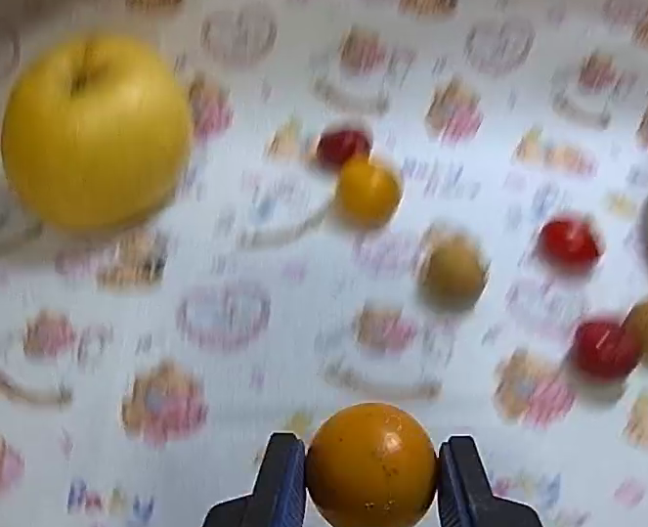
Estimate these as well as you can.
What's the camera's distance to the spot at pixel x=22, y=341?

Somewhere near 21.8 cm.

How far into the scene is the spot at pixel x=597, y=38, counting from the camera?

About 28.5 cm.

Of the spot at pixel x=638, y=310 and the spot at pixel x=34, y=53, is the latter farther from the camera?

Yes

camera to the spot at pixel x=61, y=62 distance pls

It's about 22.8 cm away.

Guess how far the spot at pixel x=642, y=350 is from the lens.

That's 20.3 cm.

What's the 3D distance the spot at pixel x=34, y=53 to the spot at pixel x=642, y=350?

approx 31.0 cm

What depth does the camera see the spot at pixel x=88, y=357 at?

Around 21.4 cm.

